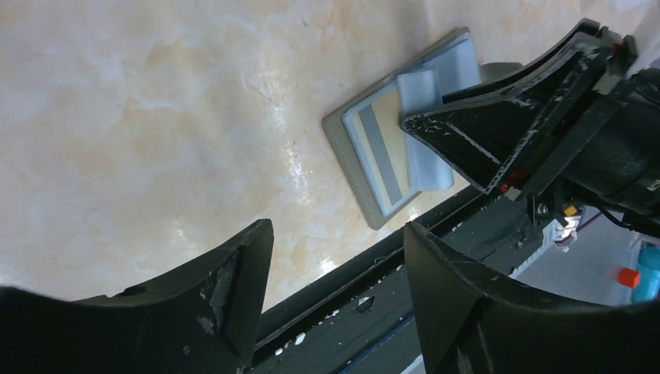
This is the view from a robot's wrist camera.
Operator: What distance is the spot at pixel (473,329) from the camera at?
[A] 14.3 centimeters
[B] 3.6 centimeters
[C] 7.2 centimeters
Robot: [C] 7.2 centimeters
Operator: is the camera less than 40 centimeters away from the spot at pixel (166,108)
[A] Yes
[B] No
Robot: [A] Yes
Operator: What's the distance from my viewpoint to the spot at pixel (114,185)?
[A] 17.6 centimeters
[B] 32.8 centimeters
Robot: [A] 17.6 centimeters
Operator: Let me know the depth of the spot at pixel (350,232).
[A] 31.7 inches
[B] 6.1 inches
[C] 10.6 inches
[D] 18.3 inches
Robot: [C] 10.6 inches
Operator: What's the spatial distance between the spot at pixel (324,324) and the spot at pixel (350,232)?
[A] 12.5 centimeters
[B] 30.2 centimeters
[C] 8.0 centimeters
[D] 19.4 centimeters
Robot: [C] 8.0 centimeters
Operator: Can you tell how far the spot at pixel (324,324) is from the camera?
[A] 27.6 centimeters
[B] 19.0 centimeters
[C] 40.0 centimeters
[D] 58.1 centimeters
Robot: [A] 27.6 centimeters
